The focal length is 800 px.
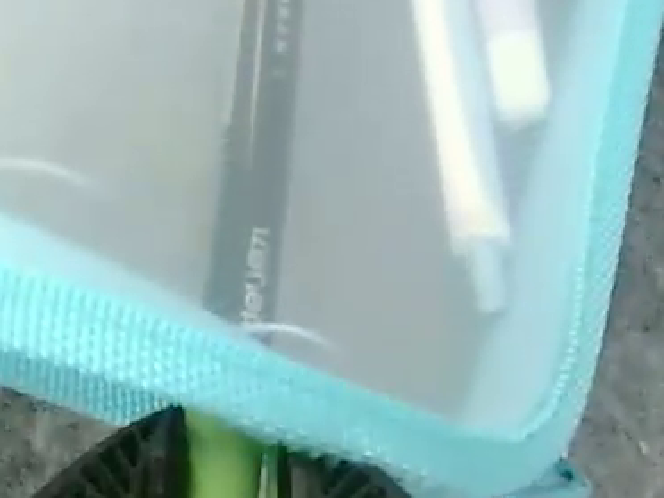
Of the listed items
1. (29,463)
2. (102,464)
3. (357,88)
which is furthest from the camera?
(29,463)

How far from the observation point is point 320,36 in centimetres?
15.8

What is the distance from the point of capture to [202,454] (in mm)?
116

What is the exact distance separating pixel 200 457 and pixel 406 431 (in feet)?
0.10

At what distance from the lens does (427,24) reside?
0.17m

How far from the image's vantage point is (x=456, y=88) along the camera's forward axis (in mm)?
165

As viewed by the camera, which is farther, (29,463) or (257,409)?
(29,463)

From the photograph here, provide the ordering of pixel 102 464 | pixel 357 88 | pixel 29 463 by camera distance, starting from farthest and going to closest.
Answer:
pixel 29 463
pixel 357 88
pixel 102 464

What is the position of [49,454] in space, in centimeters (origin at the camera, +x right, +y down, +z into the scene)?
(-8.2, 5.9, 22.5)

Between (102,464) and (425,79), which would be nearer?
(102,464)

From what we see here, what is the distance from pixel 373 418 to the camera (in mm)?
119

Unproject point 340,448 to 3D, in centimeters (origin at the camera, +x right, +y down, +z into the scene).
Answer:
(0.1, 3.0, 11.7)

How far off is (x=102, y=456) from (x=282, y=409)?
0.086 feet

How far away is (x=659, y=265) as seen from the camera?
225 millimetres

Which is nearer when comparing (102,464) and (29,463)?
(102,464)

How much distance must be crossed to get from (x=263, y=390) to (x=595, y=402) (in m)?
0.14

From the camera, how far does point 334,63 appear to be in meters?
0.16

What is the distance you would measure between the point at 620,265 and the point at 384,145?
0.322 feet

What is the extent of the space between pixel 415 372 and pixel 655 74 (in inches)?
4.64

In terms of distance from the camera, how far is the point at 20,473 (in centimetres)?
22.6

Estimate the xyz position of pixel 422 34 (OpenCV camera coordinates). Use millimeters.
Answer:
(18, -42, 166)

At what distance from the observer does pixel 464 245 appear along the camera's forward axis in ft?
0.52
